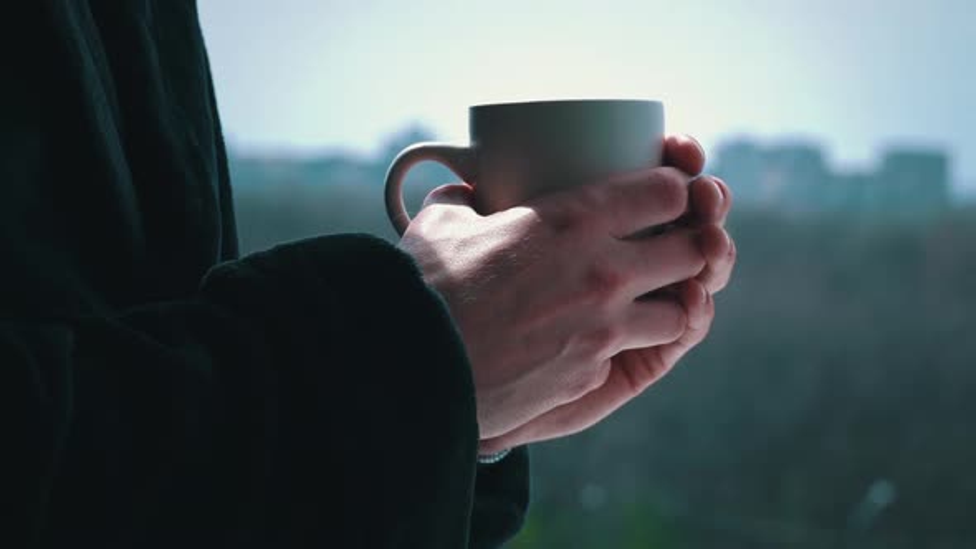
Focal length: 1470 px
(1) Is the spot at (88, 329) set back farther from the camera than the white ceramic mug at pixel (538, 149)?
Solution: no
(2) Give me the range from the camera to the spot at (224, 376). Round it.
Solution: It's about 0.51 m away.
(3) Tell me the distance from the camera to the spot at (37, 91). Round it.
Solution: Maybe 0.57 m.
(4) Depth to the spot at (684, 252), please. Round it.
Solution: It's about 0.60 m away.
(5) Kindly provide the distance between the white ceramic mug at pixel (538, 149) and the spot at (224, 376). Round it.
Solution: Around 0.17 m.
